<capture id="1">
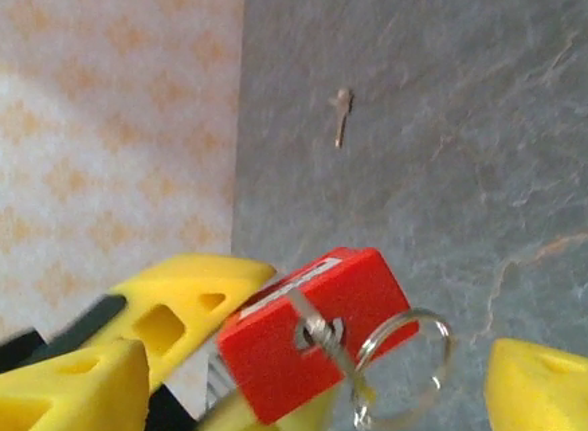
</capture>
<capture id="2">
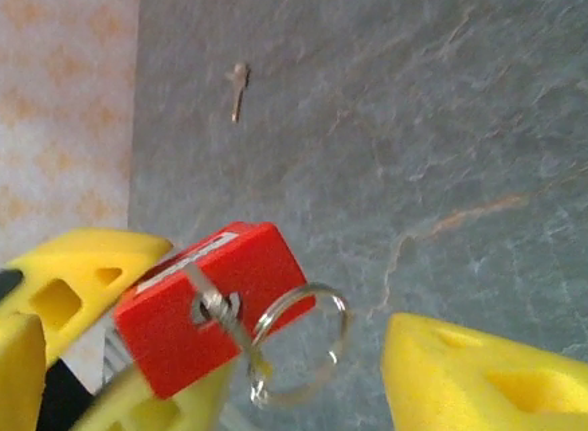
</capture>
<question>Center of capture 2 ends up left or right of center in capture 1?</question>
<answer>Right</answer>
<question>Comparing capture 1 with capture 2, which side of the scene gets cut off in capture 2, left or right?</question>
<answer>Left</answer>
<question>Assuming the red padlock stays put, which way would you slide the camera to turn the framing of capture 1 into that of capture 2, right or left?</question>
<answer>Right</answer>
